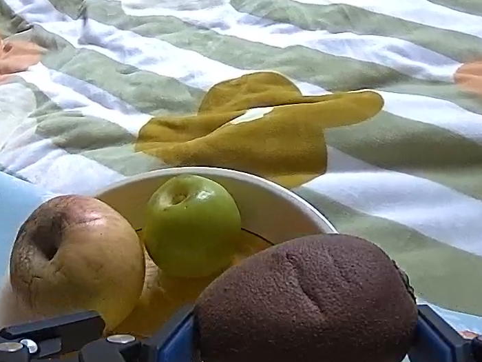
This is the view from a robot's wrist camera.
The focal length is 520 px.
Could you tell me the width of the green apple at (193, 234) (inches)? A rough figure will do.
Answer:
about 2 inches
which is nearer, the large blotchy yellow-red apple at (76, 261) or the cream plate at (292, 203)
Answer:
the large blotchy yellow-red apple
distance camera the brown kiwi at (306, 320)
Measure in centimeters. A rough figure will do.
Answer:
about 11 centimeters
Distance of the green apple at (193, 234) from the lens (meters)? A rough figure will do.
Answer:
about 0.25 meters
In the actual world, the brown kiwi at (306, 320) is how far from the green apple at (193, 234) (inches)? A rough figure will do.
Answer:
about 6 inches
